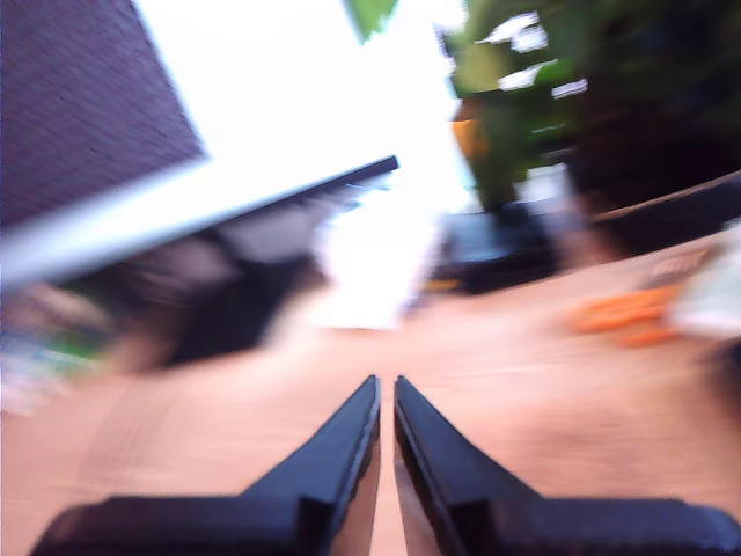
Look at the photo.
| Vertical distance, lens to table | 231 mm |
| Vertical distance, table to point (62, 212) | 174 mm |
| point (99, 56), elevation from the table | 273 mm |
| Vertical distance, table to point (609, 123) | 76 mm |
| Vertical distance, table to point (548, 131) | 96 mm |
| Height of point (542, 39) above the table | 162 mm |
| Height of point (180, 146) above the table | 187 mm |
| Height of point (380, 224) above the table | 56 mm |
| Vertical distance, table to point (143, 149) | 197 mm |
